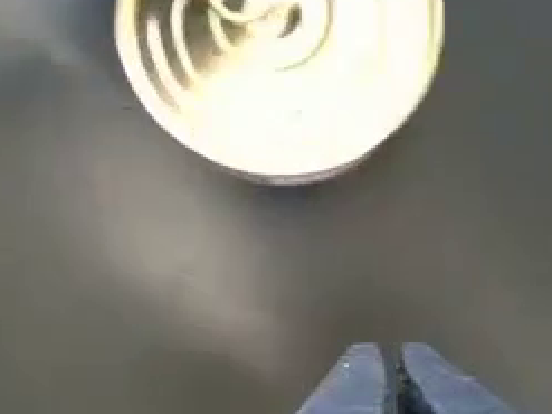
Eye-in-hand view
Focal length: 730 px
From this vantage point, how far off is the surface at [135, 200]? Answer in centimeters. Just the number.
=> 24.0
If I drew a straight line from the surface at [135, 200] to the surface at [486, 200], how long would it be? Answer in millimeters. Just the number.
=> 115
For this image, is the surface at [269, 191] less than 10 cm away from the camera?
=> No
